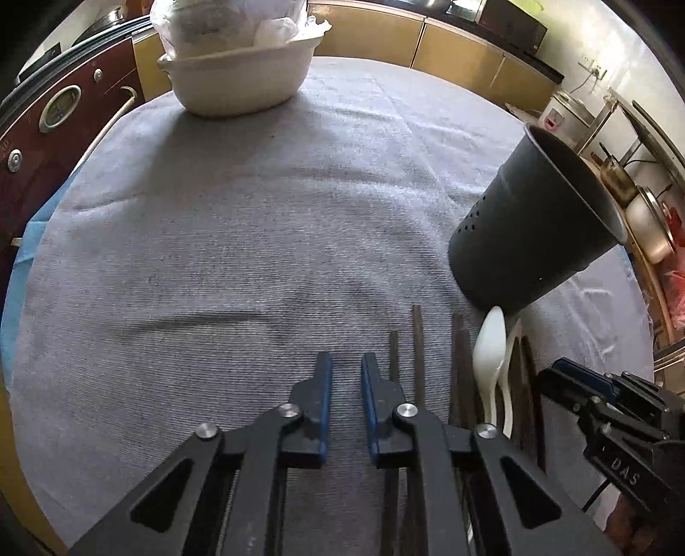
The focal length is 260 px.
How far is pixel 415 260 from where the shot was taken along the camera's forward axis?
0.162m

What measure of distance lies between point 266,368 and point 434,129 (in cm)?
29.5

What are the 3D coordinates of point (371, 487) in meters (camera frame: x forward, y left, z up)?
(0.104, -0.014, -0.096)

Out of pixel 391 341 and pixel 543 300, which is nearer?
pixel 391 341

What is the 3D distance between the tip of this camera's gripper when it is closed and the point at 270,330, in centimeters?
4.0

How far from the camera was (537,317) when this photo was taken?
16.0cm

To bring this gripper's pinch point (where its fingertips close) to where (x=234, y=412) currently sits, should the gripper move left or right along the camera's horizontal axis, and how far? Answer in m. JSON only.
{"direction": "left", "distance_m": 0.052}

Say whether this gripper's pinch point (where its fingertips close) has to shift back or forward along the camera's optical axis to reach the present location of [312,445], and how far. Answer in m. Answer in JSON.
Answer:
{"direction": "back", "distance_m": 0.066}

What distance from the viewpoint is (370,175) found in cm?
19.0

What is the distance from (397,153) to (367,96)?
0.436 ft

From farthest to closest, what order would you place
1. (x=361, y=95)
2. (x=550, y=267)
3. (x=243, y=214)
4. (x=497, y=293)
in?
(x=361, y=95) → (x=243, y=214) → (x=497, y=293) → (x=550, y=267)

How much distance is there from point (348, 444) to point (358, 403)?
2.2 cm

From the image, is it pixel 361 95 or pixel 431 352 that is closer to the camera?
pixel 431 352

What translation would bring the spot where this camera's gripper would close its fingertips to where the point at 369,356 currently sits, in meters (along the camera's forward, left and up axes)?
(-0.008, -0.013, 0.005)

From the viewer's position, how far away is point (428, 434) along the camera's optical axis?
6.6 centimetres

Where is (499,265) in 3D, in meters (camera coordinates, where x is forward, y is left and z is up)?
(0.123, -0.085, 0.015)

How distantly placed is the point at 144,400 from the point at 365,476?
122 millimetres

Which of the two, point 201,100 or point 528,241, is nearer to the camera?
point 528,241

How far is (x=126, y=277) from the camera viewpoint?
12.8 cm

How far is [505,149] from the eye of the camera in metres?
0.269

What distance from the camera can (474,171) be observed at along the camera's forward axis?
221 millimetres

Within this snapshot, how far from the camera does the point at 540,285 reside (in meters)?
0.115

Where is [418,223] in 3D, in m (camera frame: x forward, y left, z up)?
(0.176, -0.054, 0.050)

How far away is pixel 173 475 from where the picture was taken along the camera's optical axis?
0.045 metres

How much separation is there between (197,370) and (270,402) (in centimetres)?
4.1

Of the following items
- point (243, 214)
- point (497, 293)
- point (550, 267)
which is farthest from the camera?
point (243, 214)

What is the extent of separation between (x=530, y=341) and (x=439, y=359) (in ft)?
0.266
